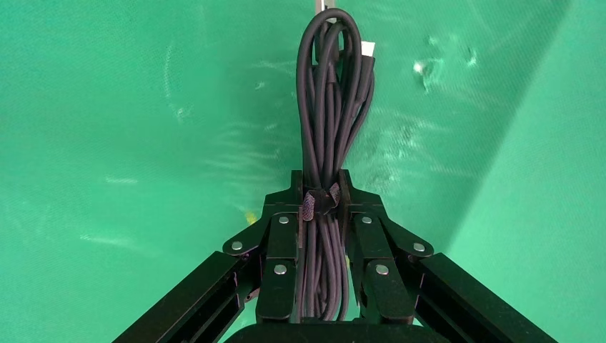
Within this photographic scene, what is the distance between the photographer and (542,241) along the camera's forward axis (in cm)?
19.0

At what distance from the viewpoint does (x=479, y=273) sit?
0.646 feet

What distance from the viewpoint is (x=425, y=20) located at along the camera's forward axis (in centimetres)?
16.7

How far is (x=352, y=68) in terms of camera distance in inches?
5.67

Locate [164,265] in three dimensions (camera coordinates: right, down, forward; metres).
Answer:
(-0.093, 0.060, 0.207)

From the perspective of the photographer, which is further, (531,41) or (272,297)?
(531,41)

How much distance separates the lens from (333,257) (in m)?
0.16

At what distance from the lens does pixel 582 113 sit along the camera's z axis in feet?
0.57

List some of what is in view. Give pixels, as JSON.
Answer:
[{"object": "data cable", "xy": [331, 136]}]

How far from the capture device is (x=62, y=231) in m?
0.20

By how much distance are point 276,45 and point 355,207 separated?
103mm

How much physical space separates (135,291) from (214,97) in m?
0.14

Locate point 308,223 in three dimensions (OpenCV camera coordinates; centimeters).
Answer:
(0.2, 2.4, 15.5)

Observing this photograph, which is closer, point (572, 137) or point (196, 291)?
point (196, 291)

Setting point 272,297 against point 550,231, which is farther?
point 550,231

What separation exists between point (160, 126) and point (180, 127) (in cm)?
1.2

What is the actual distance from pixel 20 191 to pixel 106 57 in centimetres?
10.7

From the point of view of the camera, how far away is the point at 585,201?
183 mm
